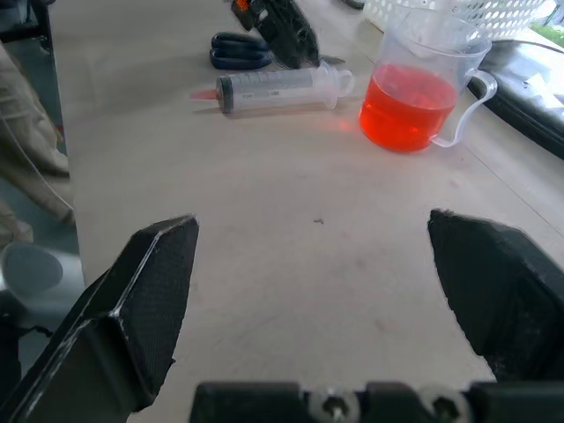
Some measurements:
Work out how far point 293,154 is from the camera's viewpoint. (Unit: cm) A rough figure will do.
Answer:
31 cm.
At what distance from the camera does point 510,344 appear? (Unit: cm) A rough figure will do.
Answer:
7 cm.
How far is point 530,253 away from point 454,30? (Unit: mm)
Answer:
311 mm.
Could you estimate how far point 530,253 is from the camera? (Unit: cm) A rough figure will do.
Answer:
7 cm.
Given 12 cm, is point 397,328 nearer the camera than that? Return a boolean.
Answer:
False
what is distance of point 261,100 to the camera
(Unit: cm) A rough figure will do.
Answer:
34 cm.
